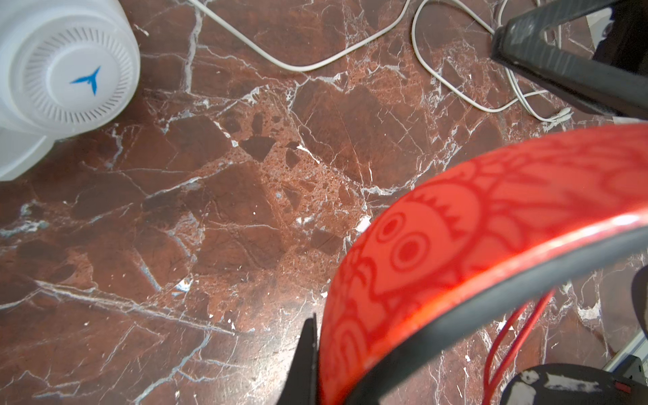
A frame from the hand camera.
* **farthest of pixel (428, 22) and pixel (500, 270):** Pixel (428, 22).
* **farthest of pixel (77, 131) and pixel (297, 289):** Pixel (297, 289).
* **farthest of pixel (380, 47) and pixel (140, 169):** Pixel (380, 47).
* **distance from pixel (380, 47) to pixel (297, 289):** 269 mm.
